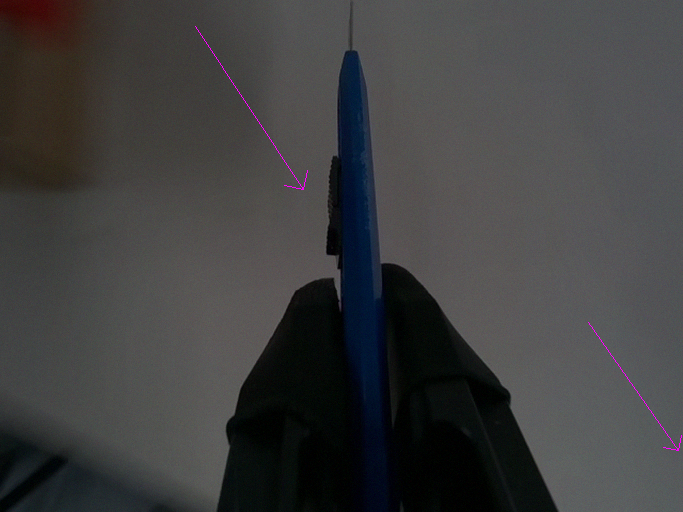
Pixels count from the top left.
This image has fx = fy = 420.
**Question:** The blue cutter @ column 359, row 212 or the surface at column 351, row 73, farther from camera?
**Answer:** the surface at column 351, row 73

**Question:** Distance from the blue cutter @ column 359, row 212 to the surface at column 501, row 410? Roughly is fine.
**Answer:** Around 4 cm, point to point.

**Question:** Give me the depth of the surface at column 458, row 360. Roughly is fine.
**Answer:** 6 cm.

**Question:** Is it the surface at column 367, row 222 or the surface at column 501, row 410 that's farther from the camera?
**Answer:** It's the surface at column 367, row 222.

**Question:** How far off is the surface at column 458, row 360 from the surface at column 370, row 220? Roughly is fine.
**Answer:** I'd say 3 cm.

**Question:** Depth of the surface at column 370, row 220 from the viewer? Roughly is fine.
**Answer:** Approximately 8 cm.

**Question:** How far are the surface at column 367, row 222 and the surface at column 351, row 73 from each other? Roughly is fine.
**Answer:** Roughly 5 cm in a straight line.

